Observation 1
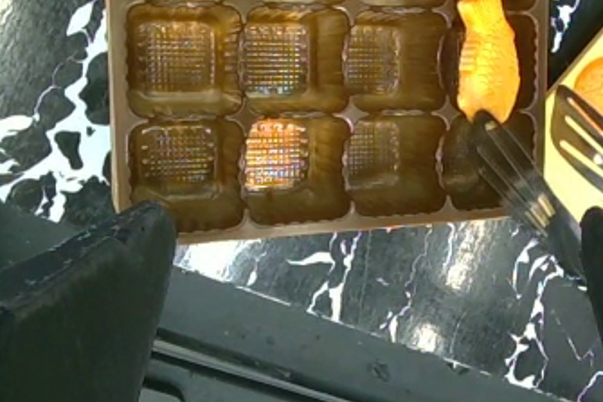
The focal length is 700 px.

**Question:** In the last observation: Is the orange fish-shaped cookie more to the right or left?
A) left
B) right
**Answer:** B

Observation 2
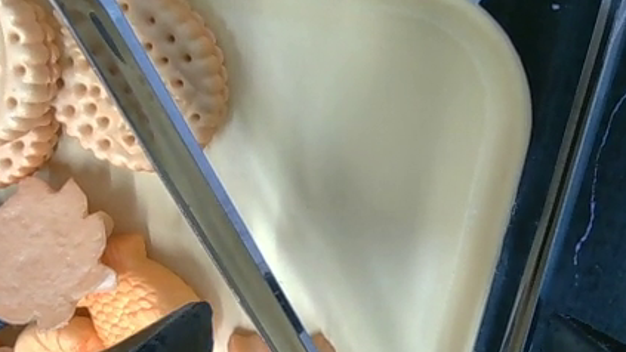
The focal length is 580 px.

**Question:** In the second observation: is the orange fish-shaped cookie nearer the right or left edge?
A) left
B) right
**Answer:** A

